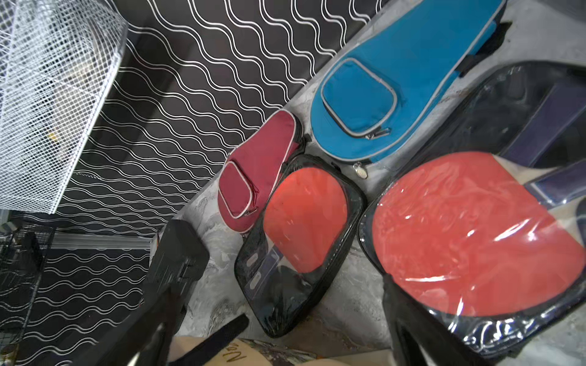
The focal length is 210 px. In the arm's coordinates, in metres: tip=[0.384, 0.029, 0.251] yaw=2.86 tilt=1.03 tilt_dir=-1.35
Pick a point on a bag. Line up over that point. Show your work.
Bag: at (294, 250)
Where the gripper would land: (398, 281)
Error right in the image: about -0.160 m
Error up in the image: about 0.040 m
Image right, in the arm's axes = (cos(yaw), sin(yaw)) = (cos(2.86), sin(2.86)) = (-0.961, 0.278)
Image up, in the arm's axes = (-sin(yaw), cos(yaw)) = (-0.278, -0.961)
Move = error right * image right + error up * image up = -0.160 * (-0.961, 0.278) + 0.040 * (-0.278, -0.961) = (0.143, -0.083) m
Goal = tip + move = (0.384, 0.029) + (0.143, -0.083) = (0.527, -0.054) m
Length of the move = sqrt(0.143^2 + (-0.083)^2) = 0.165 m
Lined up already (within 0.02 m)? 0.165 >= 0.02, so no
